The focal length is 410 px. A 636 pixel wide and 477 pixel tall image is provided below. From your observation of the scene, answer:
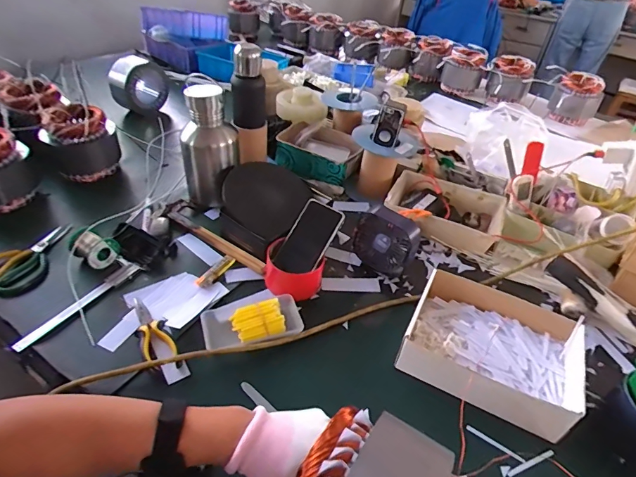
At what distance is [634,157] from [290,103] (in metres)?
0.844

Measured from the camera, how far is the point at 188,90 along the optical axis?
2.703 ft

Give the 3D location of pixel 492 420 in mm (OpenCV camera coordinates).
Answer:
(252, 262, 587)

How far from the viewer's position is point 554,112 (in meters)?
1.486

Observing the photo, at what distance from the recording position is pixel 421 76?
5.523 feet

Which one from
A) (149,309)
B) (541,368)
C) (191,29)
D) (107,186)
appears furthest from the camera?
(191,29)

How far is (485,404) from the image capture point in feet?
1.933

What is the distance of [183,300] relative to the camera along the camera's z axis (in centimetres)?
71.7

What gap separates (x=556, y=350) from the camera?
65.4 cm

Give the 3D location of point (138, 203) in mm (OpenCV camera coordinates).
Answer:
(-420, -81, 950)

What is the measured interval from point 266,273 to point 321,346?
0.176 m

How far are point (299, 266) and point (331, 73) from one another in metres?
1.111

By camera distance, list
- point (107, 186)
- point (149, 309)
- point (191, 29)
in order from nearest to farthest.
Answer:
point (149, 309) < point (107, 186) < point (191, 29)

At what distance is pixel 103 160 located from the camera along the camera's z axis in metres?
0.991

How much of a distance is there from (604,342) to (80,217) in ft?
3.804

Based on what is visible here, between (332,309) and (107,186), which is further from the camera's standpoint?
(107,186)

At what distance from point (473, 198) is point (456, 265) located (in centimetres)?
21.6

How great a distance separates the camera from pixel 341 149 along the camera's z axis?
106.5 cm

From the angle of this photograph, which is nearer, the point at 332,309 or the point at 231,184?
the point at 332,309

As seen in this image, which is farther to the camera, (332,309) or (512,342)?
(332,309)

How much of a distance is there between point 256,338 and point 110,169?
25.66 inches

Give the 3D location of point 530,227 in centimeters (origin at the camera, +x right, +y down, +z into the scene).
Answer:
(44.5, -2.3, 85.0)

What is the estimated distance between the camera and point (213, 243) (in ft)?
2.775
